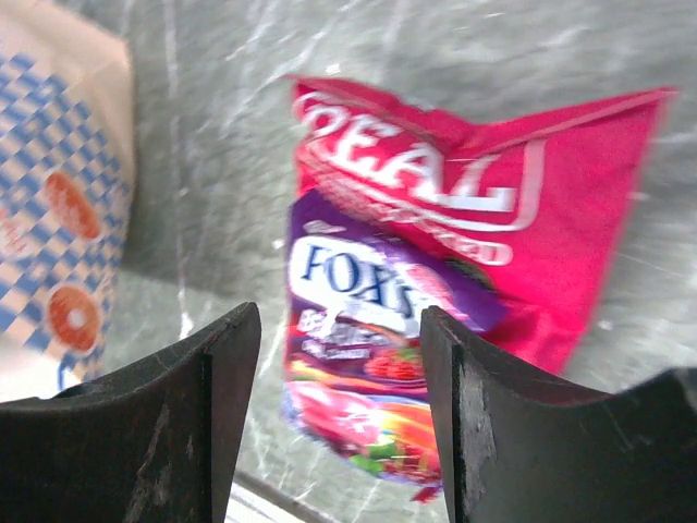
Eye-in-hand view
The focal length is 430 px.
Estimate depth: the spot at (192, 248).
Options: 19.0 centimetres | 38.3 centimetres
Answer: 38.3 centimetres
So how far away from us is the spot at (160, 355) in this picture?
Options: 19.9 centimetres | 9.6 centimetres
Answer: 9.6 centimetres
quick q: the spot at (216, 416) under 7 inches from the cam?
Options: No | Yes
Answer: Yes
